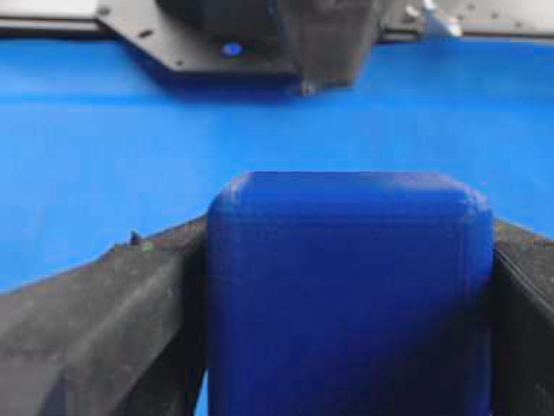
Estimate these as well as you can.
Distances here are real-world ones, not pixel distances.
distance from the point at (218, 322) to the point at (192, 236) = 1.4 centimeters
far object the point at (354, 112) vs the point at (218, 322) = the point at (354, 112)
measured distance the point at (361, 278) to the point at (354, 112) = 46.2 centimeters
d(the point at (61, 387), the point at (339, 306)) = 6.0 centimeters
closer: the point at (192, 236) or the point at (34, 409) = the point at (34, 409)
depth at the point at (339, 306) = 14.7 centimeters
